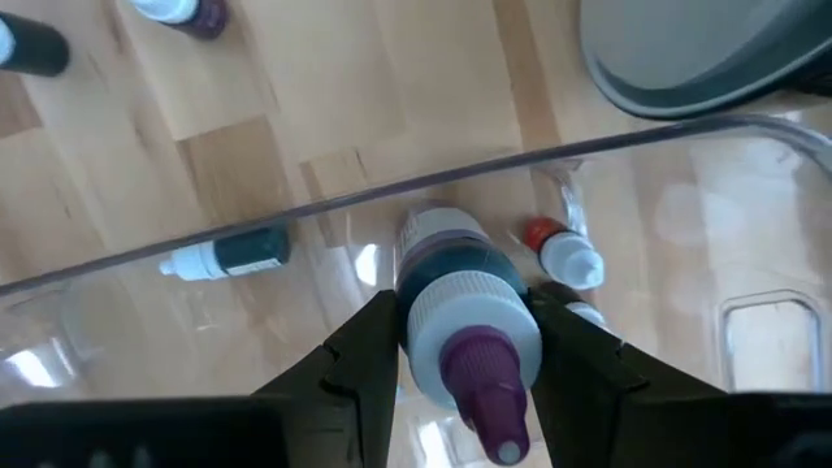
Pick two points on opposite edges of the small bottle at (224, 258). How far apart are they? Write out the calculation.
Actual span ≈ 1.5 cm
Endpoints: (220, 239), (229, 276)
Span in pixels = sqrt((229 - 220)^2 + (276 - 239)^2) = 38 px
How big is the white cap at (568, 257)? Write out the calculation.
Actual span ≈ 2.3 cm
Endpoints: (544, 245), (603, 275)
Span in pixels = sqrt((603 - 544)^2 + (275 - 245)^2) = 66 px
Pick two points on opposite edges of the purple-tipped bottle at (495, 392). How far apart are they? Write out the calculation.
Actual span ≈ 1.2 cm
Endpoints: (459, 411), (521, 380)
Span in pixels = sqrt((521 - 459)^2 + (411 - 380)^2) = 69 px
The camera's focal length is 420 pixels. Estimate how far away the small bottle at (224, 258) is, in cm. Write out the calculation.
Distance = focal length * actual span / span in pixels = 420 * 1.5 / 38 = 16.6 cm
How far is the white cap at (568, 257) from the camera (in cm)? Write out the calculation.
Distance = focal length * actual span / span in pixels = 420 * 2.3 / 66 = 14.6 cm
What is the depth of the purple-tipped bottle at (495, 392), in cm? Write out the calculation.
Distance = focal length * actual span / span in pixels = 420 * 1.2 / 69 = 7.3 cm
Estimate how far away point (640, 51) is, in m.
0.121
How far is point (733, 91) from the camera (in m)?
0.095
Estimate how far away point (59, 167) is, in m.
0.169
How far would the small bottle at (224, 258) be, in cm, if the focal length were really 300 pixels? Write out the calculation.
Distance = focal length * actual span / span in pixels = 300 * 1.5 / 38 = 11.8 cm
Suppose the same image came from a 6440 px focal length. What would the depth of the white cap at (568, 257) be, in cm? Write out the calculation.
Distance = focal length * actual span / span in pixels = 6440 * 2.3 / 66 = 224.4 cm
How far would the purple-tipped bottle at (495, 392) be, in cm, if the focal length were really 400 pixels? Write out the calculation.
Distance = focal length * actual span / span in pixels = 400 * 1.2 / 69 = 7.0 cm
